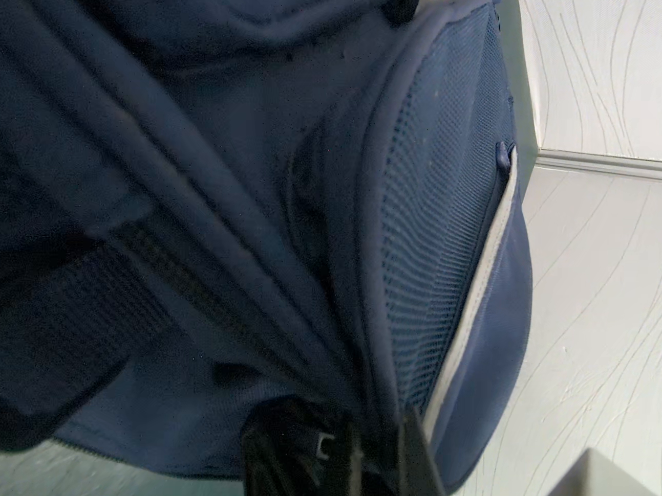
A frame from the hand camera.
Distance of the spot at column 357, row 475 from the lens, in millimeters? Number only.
73

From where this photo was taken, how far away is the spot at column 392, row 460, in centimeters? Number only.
9.2

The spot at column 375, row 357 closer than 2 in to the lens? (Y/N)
N.

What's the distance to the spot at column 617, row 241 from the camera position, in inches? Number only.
25.6

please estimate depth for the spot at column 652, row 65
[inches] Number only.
17.9

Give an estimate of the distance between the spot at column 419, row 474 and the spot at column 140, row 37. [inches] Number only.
3.7

